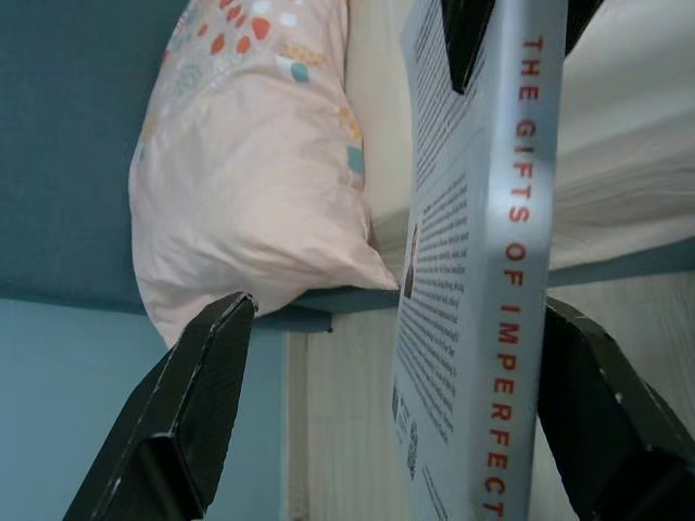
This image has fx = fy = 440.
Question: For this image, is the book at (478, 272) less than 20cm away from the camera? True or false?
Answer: True.

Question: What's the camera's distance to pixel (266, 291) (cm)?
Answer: Around 54.4cm.

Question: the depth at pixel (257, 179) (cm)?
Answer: Around 49.5cm.

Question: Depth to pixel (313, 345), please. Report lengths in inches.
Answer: Around 41.0in.

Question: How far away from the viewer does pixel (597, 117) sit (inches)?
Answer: Around 14.9in.

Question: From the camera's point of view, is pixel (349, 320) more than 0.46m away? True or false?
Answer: True.

